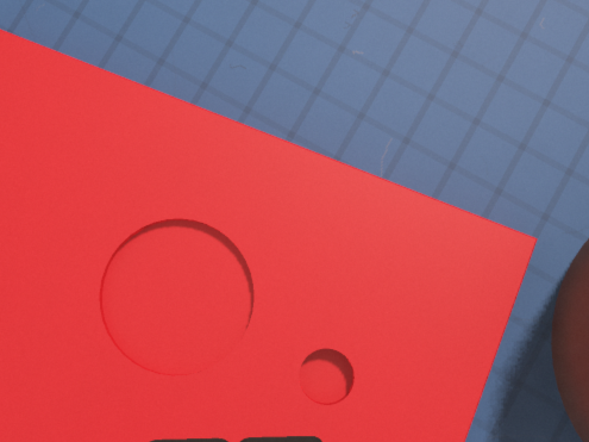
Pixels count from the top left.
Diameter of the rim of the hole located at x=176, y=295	53 mm
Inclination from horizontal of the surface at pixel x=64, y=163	0 degrees
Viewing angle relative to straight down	6 degrees
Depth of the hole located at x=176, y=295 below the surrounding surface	5 mm
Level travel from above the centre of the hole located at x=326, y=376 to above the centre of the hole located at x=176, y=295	57 mm
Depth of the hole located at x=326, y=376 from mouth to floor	8 mm
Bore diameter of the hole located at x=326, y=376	18 mm
